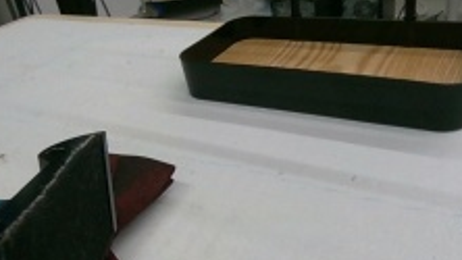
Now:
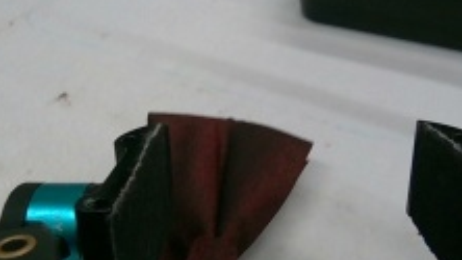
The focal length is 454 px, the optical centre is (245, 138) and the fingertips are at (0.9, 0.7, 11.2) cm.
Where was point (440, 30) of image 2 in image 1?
[277, 96]
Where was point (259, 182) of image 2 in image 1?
[133, 186]
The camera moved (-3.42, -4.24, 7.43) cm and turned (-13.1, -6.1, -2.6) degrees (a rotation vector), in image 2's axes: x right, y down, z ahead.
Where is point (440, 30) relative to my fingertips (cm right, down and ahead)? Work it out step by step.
Match in image 1: (277, 96)
Lens distortion: small
With the camera's turn undone = (277, 96) rotated by (13.1, 6.1, 2.6) degrees = (334, -12)
Disparity in x = 334 - 440 = -106 px
Pixels from centre = 334 - 245 = 89 px
Depth = (focal length * move right - pixels from centre * move ahead) / disparity = (454 * (-3.42) - 89 * 7.43) / (-106) = (-1552.68 - 661.27) / (-106) = -2213.95 / (-106) = 20.9 cm
Right of the camera = (x - centre x) * depth / focal length = (440 - 245) * 20.9 / 454 = 9.0 cm
Down from the camera = (y - centre y) * depth / focal length = (30 - 138) * 20.9 / 454 = -5.0 cm
From the fingertips = (right, down, depth) - fingertips = (9.0, -5.0, 20.9) - (0.9, 0.7, 11.2) = (8.1, -5.7, 9.7) cm
If I closed now, would that point be between the fingertips? no
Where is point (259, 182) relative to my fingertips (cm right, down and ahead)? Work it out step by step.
Match in image 1: (133, 186)
Lens distortion: small
With the camera's turn undone = (133, 186) rotated by (13.1, 6.1, 2.6) degrees = (183, 78)
Disparity in y = 78 - 182 = -104 px
Pixels from centre = 78 - 138 = -60 px
Depth = (focal length * move down - pixels from centre * move ahead) / disparity = (454 * (-4.24) - (-60) * 7.43) / (-104) = (-1924.96 - (-445.8)) / (-104) = -1479.16 / (-104) = 14.2 cm
Right of the camera = (x - centre x) * depth / focal length = (259 - 245) * 14.2 / 454 = 0.4 cm
Down from the camera = (y - centre y) * depth / focal length = (182 - 138) * 14.2 / 454 = 1.4 cm
From the fingertips = (right, down, depth) - fingertips = (0.4, 1.4, 14.2) - (0.9, 0.7, 11.2) = (-0.5, 0.7, 3.0) cm
If I closed now, would that point be between the fingertips? no
